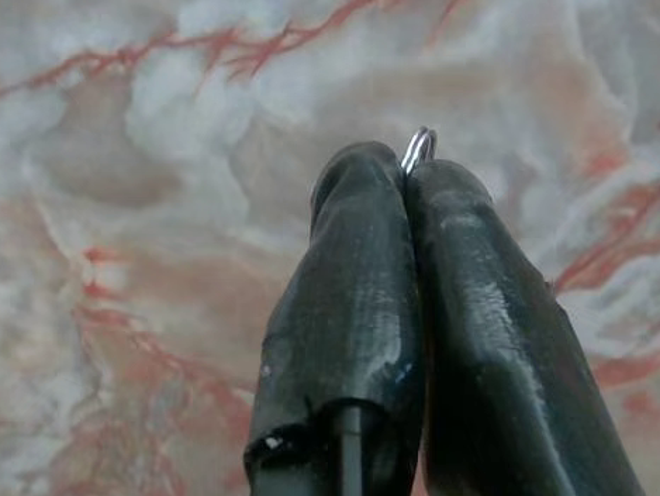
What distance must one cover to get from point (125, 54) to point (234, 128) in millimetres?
57

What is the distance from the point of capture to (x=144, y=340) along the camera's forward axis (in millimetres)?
341

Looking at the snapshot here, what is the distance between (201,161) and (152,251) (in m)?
0.06

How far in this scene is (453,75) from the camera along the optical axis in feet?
0.85

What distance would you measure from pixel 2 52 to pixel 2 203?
78 mm

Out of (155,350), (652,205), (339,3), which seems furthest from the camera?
(155,350)

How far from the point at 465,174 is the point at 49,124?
24.5cm

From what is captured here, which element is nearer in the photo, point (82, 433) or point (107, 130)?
point (107, 130)

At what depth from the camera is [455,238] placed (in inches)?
2.63

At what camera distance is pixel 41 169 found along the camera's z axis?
11.20 inches

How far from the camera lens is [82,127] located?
10.74 inches

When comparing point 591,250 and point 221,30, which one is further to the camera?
point 591,250

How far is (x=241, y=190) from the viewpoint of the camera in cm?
29.1

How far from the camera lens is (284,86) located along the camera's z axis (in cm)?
26.3

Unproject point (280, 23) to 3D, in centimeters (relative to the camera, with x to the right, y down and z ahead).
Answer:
(-2.2, -10.0, 24.7)

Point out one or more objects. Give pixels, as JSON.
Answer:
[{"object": "small metal key ring", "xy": [415, 145]}]

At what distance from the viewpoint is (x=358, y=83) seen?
26.2 cm

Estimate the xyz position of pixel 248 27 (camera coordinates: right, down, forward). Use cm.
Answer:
(-3.7, -9.8, 24.8)
